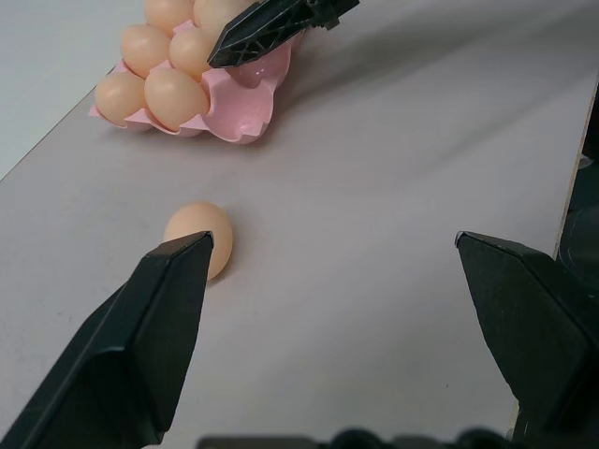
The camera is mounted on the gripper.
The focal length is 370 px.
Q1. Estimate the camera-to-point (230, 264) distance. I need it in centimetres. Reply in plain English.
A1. From the lens, point (230, 264) is about 22.0 centimeters away.

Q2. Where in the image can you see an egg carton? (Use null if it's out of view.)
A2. (246, 101)

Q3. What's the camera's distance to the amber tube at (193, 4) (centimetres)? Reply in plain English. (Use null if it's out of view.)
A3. null

